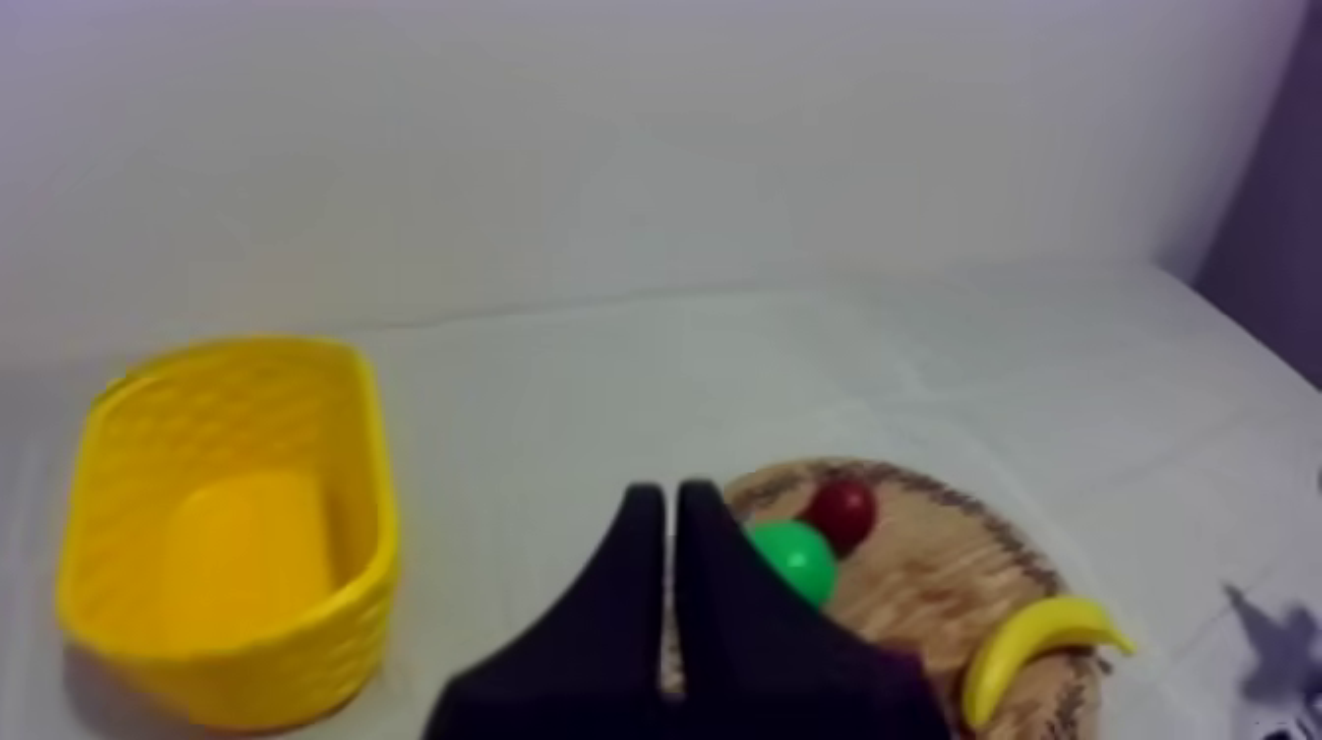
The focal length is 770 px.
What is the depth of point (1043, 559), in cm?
55.4
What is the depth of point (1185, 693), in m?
0.433
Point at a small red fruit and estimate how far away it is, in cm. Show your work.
Location: (842, 506)
Opposite edges: (819, 488), (867, 535)
Size in pixels = sqrt((867 - 819)**2 + (535 - 488)**2) = 67 px
Real size ~ 4.9 cm
Depth = focal length * real size / size in pixels = 770 * 4.9 / 67 = 56.3 cm
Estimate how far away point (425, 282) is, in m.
0.686
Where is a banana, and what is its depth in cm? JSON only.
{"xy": [1063, 620], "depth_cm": 46.2}
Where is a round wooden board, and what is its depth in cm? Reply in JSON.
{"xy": [943, 573], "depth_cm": 54.0}
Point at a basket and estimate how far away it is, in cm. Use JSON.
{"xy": [231, 555], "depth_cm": 44.6}
